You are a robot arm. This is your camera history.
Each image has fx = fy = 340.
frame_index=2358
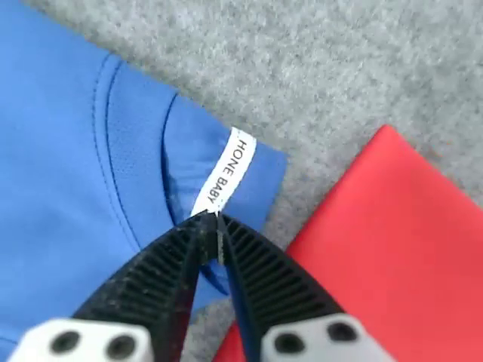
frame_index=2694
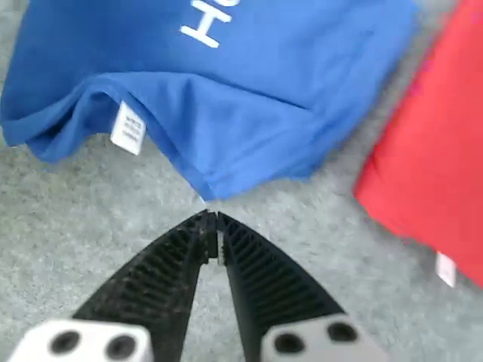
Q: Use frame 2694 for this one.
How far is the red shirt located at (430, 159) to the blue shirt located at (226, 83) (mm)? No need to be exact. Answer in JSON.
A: {"result_mm": 121}
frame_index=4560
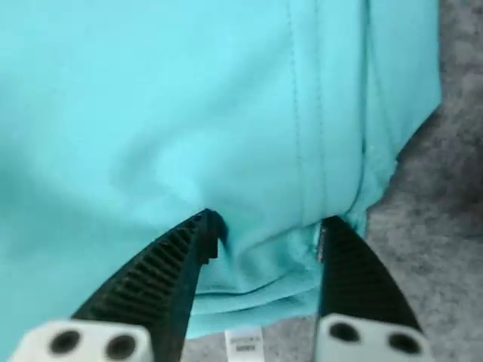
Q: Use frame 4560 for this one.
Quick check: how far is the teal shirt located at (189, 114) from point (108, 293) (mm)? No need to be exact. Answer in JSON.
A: {"result_mm": 60}
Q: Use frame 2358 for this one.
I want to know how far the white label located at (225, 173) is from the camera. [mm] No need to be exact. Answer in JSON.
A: {"result_mm": 142}
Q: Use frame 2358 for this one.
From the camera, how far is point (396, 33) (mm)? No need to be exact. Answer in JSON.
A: {"result_mm": 138}
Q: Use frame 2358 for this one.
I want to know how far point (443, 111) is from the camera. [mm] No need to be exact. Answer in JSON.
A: {"result_mm": 149}
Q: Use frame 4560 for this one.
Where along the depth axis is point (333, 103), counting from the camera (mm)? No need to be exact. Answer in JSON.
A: {"result_mm": 106}
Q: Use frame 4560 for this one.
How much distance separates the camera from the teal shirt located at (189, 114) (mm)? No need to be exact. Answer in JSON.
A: {"result_mm": 116}
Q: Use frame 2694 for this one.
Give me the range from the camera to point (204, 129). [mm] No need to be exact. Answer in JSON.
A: {"result_mm": 200}
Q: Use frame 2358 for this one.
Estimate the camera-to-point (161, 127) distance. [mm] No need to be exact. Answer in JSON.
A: {"result_mm": 134}
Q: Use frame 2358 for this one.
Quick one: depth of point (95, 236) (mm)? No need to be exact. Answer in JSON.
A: {"result_mm": 141}
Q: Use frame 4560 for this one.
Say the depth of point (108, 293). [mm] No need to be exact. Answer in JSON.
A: {"result_mm": 89}
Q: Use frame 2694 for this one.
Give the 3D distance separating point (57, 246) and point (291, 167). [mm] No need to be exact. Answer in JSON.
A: {"result_mm": 161}
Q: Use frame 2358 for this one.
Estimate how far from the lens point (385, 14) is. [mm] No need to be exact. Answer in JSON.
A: {"result_mm": 136}
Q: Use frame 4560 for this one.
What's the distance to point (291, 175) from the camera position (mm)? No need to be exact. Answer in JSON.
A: {"result_mm": 116}
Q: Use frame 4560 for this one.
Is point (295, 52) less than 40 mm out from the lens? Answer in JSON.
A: {"result": false}
